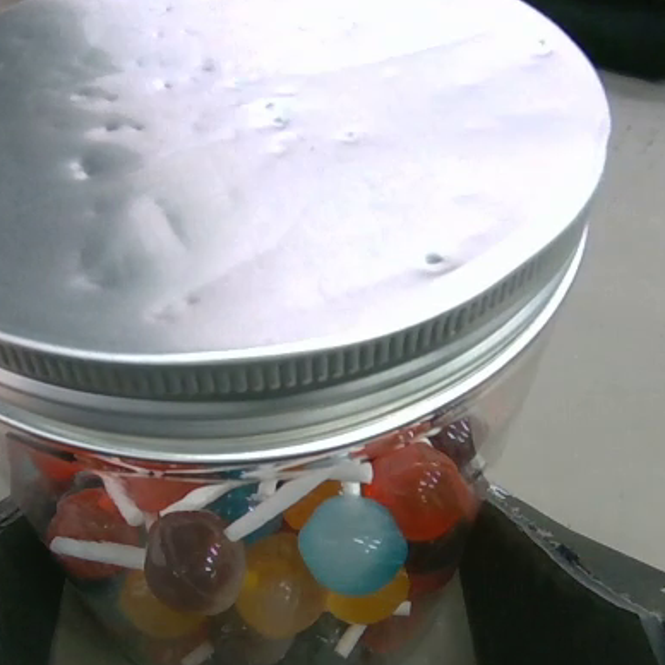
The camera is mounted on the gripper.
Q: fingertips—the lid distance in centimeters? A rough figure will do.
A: 10 cm
